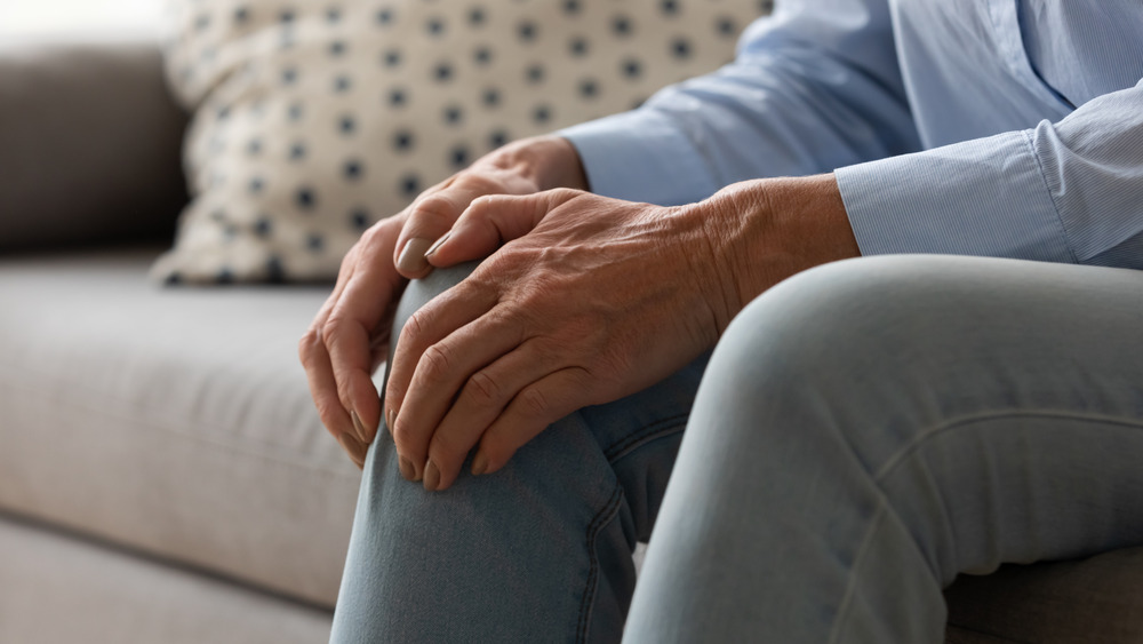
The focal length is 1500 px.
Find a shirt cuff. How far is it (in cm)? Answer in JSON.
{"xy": [956, 203], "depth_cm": 59.7}
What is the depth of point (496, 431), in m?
0.59
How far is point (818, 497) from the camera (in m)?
0.49
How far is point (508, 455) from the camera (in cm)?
59.8
